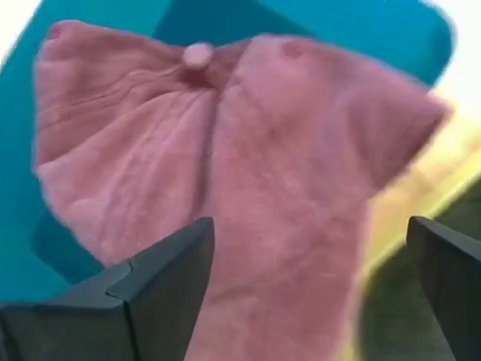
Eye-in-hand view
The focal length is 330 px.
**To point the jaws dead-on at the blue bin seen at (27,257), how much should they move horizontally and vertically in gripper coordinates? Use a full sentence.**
The alignment correction needed for the blue bin seen at (27,257) in the gripper's frame is 201 mm left and 78 mm down.

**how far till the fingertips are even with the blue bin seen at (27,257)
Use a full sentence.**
For the fingertips to be even with the blue bin seen at (27,257), the arm must advance 104 mm.

